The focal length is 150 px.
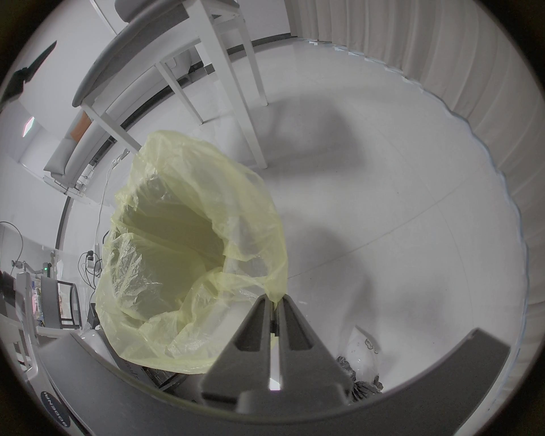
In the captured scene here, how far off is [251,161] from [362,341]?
0.557 metres

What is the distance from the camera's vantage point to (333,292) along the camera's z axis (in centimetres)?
28.4

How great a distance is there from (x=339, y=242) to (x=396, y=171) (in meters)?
0.285

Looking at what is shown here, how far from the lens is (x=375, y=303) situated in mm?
253

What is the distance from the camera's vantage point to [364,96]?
47.5 centimetres

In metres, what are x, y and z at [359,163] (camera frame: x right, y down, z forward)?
(0.250, -0.155, 0.369)

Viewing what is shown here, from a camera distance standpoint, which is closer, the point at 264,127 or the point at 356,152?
the point at 356,152

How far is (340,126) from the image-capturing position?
0.431 m

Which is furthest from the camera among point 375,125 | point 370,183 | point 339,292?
point 375,125

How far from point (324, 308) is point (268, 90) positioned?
91.8 centimetres

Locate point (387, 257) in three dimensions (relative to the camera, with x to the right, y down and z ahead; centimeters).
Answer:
(26.4, 9.0, 27.9)

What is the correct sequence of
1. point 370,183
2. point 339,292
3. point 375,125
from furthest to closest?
point 375,125
point 370,183
point 339,292

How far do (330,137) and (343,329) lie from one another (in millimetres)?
531

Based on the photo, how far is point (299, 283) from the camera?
305mm

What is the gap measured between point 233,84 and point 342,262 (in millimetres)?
418

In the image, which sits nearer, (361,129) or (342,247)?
(342,247)

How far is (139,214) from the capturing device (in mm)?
162

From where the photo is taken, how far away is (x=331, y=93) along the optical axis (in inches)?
20.20

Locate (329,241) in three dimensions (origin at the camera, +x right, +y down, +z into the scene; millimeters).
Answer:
(130, 54, 322)

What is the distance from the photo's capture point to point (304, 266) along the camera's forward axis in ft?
1.034

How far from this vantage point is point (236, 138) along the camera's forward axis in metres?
0.506

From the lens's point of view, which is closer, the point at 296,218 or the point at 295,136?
the point at 296,218

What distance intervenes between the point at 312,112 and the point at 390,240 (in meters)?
0.513
